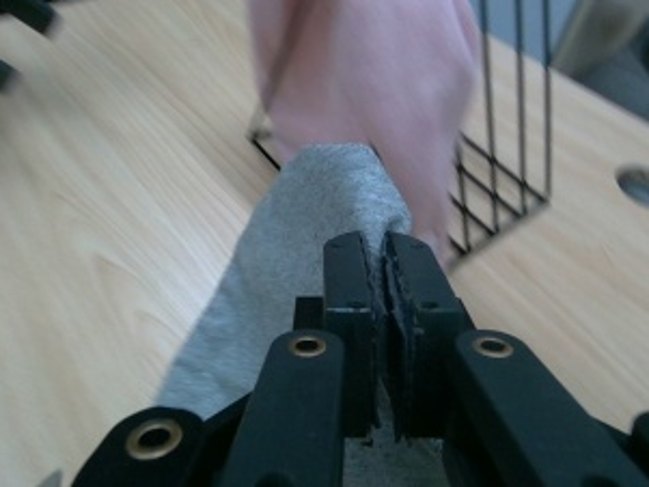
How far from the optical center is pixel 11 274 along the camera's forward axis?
307 mm

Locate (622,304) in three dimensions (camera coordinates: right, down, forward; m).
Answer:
(0.203, 0.042, 0.314)

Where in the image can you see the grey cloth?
[309,229]

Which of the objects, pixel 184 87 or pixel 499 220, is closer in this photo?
pixel 499 220

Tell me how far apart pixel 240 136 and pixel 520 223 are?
0.779ft

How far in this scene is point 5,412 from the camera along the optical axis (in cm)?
25.4

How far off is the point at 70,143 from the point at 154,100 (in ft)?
0.270

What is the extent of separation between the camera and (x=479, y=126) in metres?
0.424

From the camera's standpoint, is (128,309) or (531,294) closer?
(128,309)

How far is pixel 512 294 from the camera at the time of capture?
0.315 m

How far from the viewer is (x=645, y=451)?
0.052m

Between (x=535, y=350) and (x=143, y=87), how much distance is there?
1.296 ft

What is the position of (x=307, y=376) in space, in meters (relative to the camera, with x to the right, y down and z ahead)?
(-0.002, 0.018, 0.063)

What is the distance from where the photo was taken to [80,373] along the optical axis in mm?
268

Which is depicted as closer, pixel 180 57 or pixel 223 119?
pixel 223 119

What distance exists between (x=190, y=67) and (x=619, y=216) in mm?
405

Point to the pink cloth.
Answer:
(367, 72)

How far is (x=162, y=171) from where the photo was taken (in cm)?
36.9

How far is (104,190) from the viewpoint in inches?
13.94
